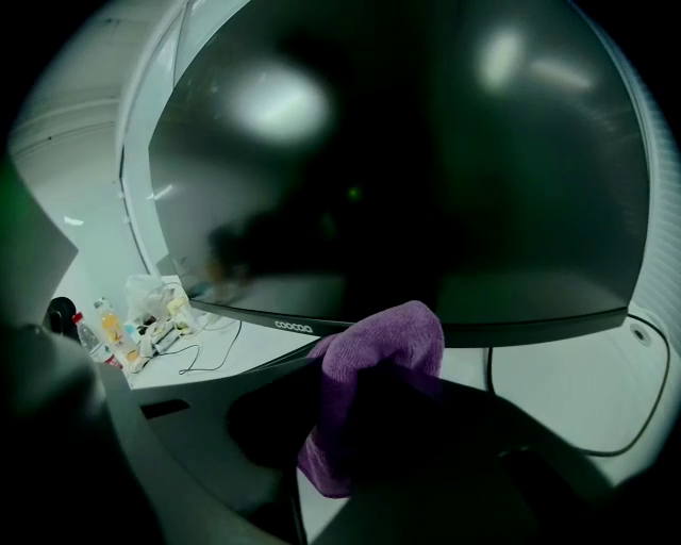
### So is the cloth at pixel [367, 343] further from the camera than 20 cm, would you say? Answer yes or no.
No

### the depth at pixel [353, 339]?
8.8 cm

### Need depth of pixel [311, 138] from the camera.
7.3 cm

### which is deeper pixel [296, 154] or pixel [215, 231]
Pixel [215, 231]

### I need to know: is pixel [469, 377] over 30 cm from the camera? Answer yes or no.
No

### From the camera, how far is pixel [222, 172]?
10.4 cm

### I'd like the distance from the camera to pixel [434, 366].
8.3 cm

